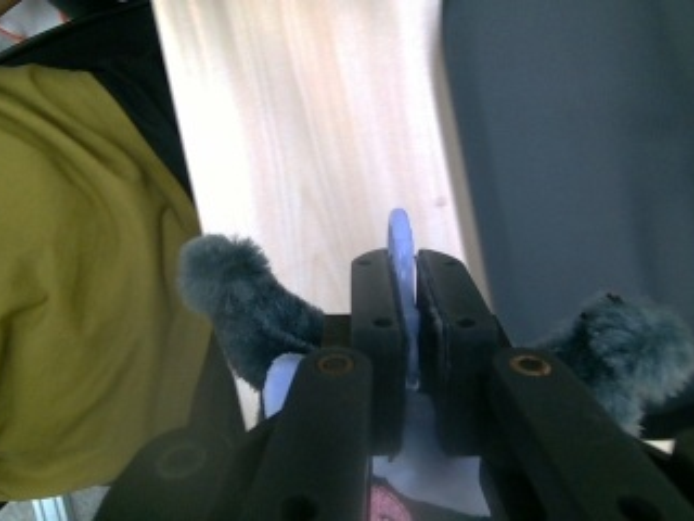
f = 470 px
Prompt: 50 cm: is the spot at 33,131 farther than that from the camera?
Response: no

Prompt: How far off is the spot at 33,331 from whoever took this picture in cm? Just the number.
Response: 33.8

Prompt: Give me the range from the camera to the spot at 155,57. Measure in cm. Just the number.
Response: 39.3

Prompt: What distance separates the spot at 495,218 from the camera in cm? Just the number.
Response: 26.9

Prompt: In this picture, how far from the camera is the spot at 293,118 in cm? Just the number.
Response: 28.7

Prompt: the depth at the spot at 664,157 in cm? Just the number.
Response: 24.8

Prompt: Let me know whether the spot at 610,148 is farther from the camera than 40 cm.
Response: no

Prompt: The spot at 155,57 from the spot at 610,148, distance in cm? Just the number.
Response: 35.1

